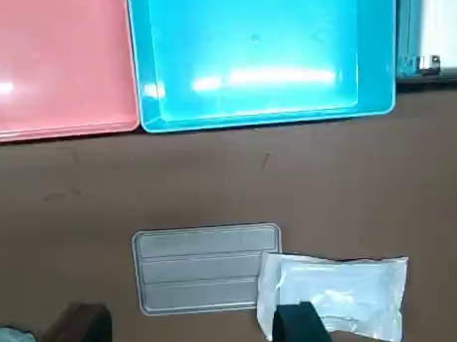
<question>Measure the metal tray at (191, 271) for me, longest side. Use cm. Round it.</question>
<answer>20 cm.</answer>
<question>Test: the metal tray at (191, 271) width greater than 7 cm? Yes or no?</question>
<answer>Yes.</answer>
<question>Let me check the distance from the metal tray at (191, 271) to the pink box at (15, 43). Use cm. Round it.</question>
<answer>44 cm.</answer>
